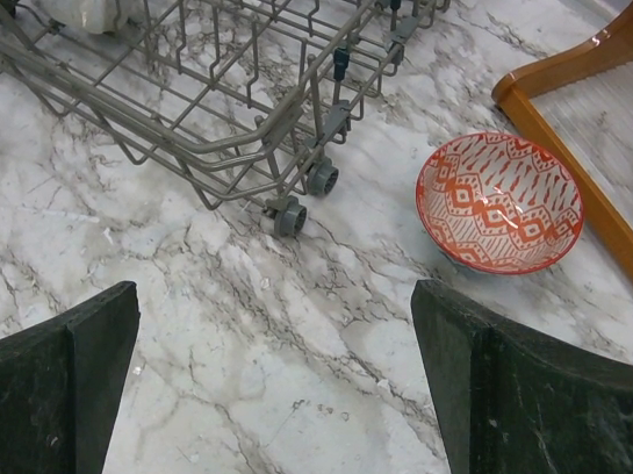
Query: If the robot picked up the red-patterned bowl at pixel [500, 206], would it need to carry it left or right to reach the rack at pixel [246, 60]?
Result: left
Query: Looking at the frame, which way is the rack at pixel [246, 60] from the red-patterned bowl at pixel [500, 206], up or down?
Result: up
